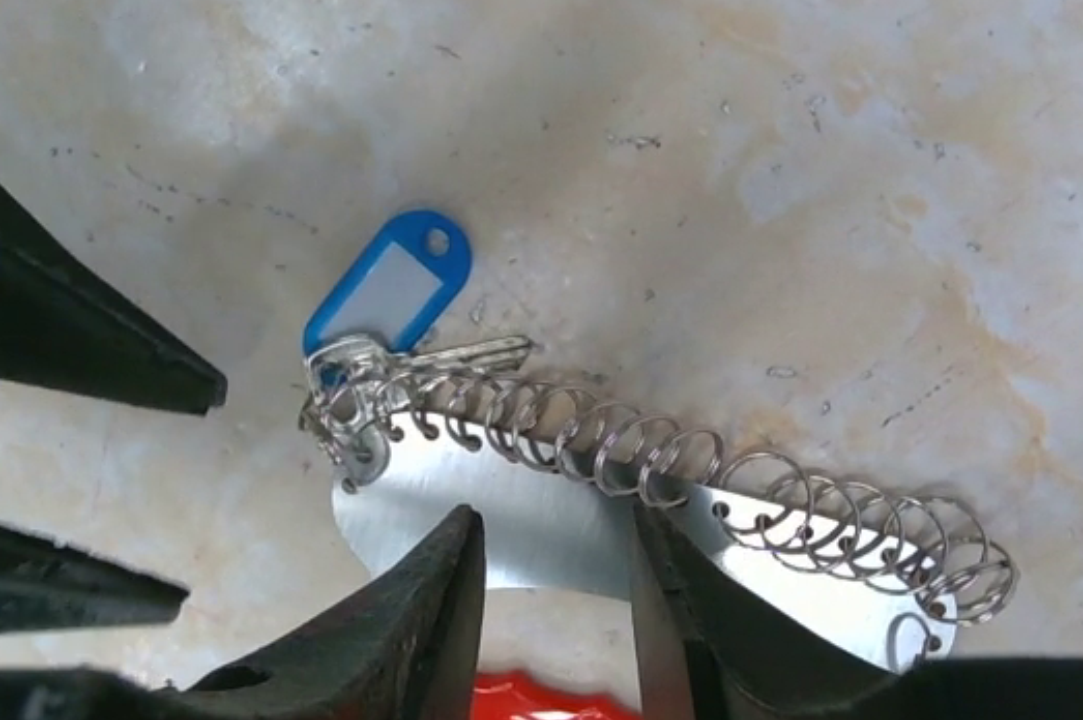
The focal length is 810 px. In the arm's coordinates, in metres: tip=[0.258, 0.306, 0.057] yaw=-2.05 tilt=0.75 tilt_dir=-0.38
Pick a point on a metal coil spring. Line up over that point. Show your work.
Metal coil spring: at (630, 452)
Where the gripper would land: (580, 472)
Offset right in the picture ≈ 0.012 m
Offset up in the picture ≈ 0.005 m
Picture right, in the arm's axes = (cos(yaw), sin(yaw)) = (cos(-2.05), sin(-2.05)) = (-0.461, -0.887)
Picture up, in the arm's axes = (-sin(yaw), cos(yaw)) = (0.887, -0.461)
Move = offset right × picture right + offset up × picture up = 0.012 × (-0.461, -0.887) + 0.005 × (0.887, -0.461) = (-0.001, -0.013) m
New position = tip + move = (0.258, 0.306) + (-0.001, -0.013) = (0.257, 0.293) m
Distance to move = √((-0.001)² + (-0.013)²) = 0.013 m
Lined up already (within 0.02 m)? 0.013 < 0.02, so yes
